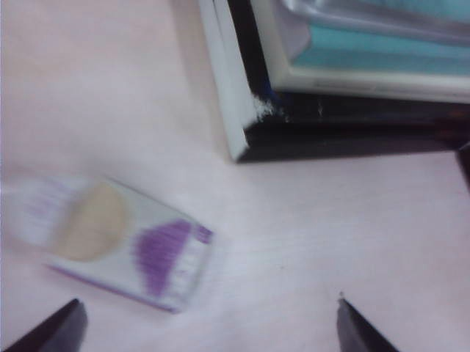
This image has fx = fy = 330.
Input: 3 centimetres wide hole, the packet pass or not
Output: No
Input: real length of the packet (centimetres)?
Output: 11.1
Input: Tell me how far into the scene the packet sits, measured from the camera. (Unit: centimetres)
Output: 18.4
